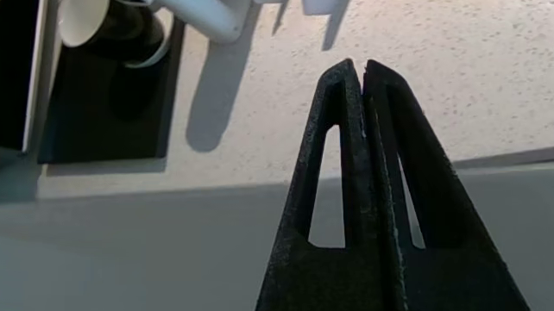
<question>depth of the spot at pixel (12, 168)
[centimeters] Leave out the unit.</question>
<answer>85.2</answer>
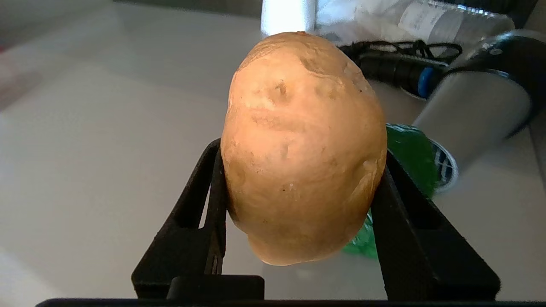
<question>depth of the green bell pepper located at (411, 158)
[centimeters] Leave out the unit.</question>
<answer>14.2</answer>
